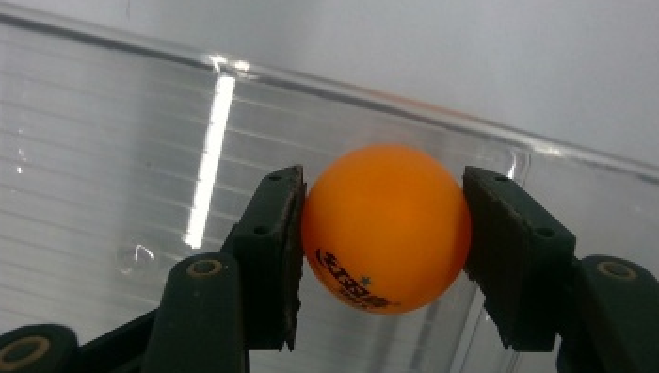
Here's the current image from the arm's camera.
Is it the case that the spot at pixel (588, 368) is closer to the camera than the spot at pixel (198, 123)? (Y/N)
Y
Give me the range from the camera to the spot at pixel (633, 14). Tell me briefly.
Close to 122 mm.
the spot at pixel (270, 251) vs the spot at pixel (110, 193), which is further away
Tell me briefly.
the spot at pixel (110, 193)
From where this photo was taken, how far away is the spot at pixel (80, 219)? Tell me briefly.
About 165 mm.
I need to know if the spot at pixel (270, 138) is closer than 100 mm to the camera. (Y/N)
N
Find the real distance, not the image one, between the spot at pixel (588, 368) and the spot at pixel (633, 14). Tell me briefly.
approx 117 mm
